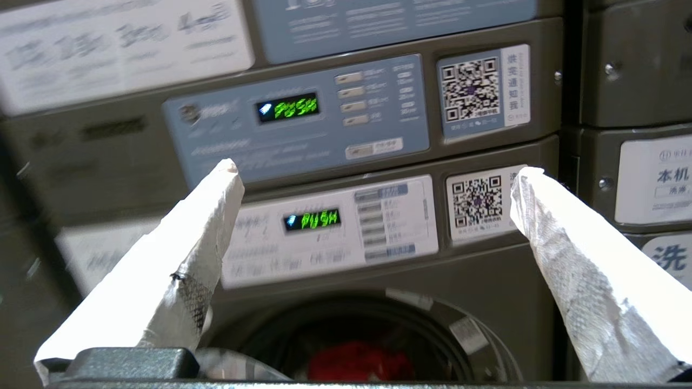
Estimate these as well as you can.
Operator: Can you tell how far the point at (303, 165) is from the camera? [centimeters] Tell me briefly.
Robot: The depth is 37.8 centimetres.
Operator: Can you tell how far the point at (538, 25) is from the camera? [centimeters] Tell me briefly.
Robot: The depth is 34.6 centimetres.
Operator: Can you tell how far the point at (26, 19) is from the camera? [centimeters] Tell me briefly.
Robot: The depth is 32.5 centimetres.
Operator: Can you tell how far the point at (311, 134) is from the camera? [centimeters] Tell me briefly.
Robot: The depth is 36.5 centimetres.
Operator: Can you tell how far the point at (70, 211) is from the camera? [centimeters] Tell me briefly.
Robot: The depth is 39.3 centimetres.
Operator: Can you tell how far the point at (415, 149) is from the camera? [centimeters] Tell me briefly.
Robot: The depth is 38.0 centimetres.
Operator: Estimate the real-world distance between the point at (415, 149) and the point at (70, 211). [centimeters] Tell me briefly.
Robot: approx 39.1 centimetres
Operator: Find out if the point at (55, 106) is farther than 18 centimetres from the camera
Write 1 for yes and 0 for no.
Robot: 1
